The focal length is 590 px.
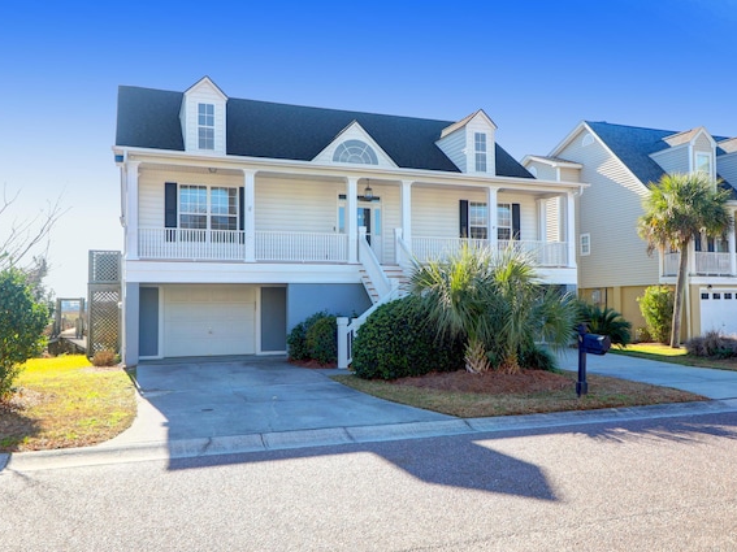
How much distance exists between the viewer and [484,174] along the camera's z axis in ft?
62.0

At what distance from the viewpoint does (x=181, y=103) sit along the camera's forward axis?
63.1 feet

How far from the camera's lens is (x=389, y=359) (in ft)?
38.5

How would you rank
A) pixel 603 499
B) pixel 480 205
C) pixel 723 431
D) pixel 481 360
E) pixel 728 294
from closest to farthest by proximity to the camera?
pixel 603 499 → pixel 723 431 → pixel 481 360 → pixel 480 205 → pixel 728 294

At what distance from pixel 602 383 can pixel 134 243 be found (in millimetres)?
11459

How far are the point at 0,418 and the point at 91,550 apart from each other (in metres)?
4.97

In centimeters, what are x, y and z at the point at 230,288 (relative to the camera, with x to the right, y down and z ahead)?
(-414, 39, 1796)

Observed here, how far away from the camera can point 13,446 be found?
678 cm

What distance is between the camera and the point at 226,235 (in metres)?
17.0

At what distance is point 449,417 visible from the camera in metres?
8.33

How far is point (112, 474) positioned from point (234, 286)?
1217cm

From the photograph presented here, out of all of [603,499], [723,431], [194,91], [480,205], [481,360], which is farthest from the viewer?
[480,205]

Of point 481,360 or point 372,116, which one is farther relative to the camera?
point 372,116

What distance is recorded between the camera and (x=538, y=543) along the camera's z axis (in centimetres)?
411

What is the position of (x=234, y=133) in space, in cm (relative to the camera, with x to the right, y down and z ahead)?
(-415, -444, 1852)

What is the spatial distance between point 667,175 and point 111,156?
20.1m

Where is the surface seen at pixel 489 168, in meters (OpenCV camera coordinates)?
(3.99, -3.56, 19.53)

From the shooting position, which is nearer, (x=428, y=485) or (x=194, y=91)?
(x=428, y=485)

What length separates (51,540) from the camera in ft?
14.0

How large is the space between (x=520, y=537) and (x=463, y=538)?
0.41m

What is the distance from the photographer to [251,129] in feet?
62.4

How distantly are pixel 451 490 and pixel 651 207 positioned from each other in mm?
18788

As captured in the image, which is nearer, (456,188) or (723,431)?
(723,431)
